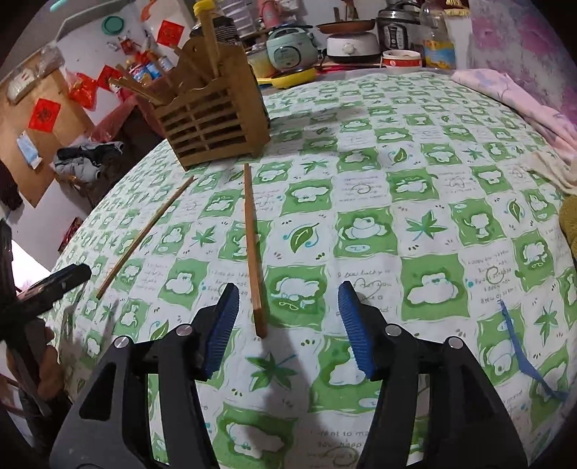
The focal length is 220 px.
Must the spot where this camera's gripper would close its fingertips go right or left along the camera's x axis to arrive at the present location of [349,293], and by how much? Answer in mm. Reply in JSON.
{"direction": "right", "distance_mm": 29}

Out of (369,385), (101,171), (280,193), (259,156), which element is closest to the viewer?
(369,385)

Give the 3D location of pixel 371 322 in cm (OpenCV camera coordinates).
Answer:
(3.3, 3.7, 8.0)

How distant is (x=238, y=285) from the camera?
0.15 m

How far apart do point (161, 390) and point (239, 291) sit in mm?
105

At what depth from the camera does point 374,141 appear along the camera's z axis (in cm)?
22.9

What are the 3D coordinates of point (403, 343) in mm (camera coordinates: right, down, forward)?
(42, 41, 65)

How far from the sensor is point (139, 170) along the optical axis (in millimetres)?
453

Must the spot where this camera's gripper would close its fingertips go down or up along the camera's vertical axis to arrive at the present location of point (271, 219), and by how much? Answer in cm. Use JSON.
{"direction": "up", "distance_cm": 4.7}

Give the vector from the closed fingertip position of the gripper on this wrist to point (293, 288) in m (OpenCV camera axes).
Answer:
(0.002, 0.000, 0.010)

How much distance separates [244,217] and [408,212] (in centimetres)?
14.1

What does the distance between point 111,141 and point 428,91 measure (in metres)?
2.25

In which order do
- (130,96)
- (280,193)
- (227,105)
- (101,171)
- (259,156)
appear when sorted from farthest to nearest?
(101,171) > (130,96) > (259,156) > (227,105) > (280,193)

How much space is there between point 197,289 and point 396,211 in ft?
0.54

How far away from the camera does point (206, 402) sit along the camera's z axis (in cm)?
9.6

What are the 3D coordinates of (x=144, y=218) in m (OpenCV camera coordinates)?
(-0.203, -0.018, 0.266)

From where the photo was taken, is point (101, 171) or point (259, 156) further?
point (101, 171)

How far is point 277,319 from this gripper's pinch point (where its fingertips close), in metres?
0.02

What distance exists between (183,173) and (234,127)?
12.6cm

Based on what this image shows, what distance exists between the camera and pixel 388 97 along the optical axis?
32.2 cm

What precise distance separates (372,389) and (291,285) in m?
0.08

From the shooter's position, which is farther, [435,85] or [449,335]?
[435,85]

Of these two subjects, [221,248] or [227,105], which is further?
[227,105]

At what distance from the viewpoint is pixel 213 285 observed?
0.16 m

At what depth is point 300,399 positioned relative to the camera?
0.09 m

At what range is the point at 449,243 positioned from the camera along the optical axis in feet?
0.40

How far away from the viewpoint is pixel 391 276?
0.12 metres
